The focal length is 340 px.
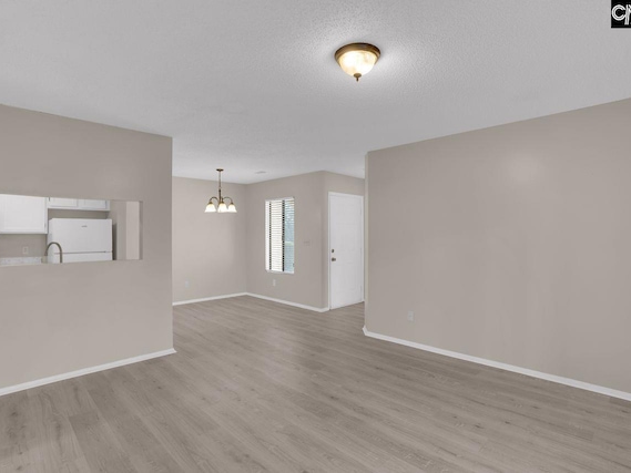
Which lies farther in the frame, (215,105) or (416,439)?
(215,105)

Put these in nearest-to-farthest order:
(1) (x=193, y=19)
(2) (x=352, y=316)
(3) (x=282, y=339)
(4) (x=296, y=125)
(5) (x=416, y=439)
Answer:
(1) (x=193, y=19)
(5) (x=416, y=439)
(4) (x=296, y=125)
(3) (x=282, y=339)
(2) (x=352, y=316)

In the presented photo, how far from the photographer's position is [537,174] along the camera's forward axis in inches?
140

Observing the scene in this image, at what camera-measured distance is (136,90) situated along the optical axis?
9.22 ft

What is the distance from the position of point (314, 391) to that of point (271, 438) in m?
0.78

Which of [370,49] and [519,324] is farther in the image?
[519,324]

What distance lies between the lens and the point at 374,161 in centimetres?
493

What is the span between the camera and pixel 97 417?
2698mm

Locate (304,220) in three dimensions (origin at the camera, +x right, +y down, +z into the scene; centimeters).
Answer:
(-22, -30, 665)

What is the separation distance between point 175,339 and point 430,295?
346 centimetres

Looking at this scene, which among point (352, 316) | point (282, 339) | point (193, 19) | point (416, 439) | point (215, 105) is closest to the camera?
point (193, 19)

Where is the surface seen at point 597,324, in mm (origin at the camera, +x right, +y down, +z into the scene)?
(2616, 815, 3226)

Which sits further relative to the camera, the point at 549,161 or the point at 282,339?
the point at 282,339

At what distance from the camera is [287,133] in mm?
4038

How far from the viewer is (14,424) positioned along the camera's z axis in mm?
2585

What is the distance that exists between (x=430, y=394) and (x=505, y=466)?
98 centimetres

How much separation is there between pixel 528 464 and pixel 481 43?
8.76 feet

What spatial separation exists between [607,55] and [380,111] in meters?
1.67

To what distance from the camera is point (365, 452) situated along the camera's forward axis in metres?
2.29

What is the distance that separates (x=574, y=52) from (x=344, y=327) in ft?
13.9

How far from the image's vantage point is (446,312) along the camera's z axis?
420cm

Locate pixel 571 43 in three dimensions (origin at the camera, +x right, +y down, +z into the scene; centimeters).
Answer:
(161, -121, 218)

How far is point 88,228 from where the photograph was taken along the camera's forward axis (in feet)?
15.9
